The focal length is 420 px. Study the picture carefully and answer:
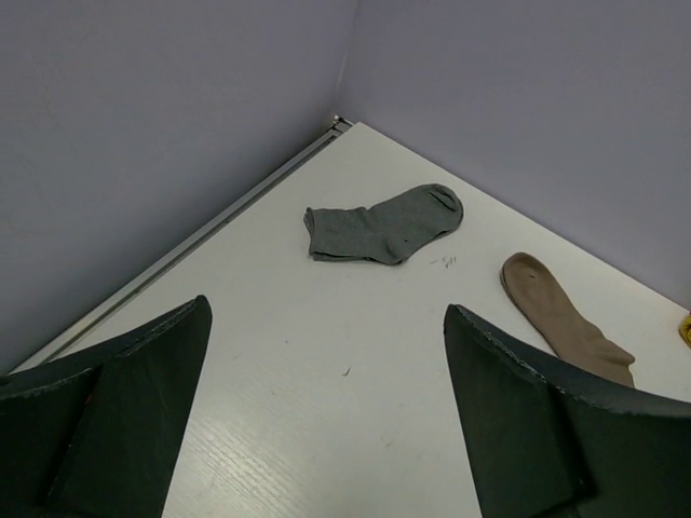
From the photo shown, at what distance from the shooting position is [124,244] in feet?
1.453

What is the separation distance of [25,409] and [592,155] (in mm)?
632

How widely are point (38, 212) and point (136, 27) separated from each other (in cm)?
16.4

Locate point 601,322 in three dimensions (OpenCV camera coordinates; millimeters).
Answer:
(340, 79, 551)

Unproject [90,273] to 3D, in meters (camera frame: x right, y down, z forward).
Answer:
(-0.255, 0.012, 0.421)

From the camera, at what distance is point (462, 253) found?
57.3cm

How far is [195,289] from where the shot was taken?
17.93 inches

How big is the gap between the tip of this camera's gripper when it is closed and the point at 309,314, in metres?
0.321

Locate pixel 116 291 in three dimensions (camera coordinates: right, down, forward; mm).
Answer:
(-256, 34, 472)

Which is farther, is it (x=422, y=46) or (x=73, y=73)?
(x=422, y=46)

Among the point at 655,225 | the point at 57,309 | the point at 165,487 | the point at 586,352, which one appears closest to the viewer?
the point at 165,487

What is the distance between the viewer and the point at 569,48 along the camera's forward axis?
19.25 inches

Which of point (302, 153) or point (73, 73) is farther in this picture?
point (302, 153)

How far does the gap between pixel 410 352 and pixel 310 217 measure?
8.25 inches

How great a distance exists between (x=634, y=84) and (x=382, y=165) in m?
0.327

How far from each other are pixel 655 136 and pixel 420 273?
1.055 feet

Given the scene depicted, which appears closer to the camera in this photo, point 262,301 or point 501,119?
point 262,301

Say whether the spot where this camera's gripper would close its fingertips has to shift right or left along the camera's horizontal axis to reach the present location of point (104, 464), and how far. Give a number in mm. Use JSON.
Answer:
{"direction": "left", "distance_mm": 43}

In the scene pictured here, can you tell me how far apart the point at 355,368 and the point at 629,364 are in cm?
34.3

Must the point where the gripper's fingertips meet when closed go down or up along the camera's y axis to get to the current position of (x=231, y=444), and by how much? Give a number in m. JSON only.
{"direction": "down", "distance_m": 0.143}

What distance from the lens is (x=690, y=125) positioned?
474 mm

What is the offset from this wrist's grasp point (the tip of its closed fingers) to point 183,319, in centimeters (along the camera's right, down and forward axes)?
(-4.2, -0.1, -2.5)

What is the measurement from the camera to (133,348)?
3.84 inches

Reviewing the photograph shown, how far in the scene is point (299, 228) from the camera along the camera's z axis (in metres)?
0.539

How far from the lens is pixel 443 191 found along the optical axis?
2.031 feet

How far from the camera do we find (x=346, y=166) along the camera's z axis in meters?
0.631

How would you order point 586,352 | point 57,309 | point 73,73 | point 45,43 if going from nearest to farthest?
point 45,43 → point 73,73 → point 57,309 → point 586,352
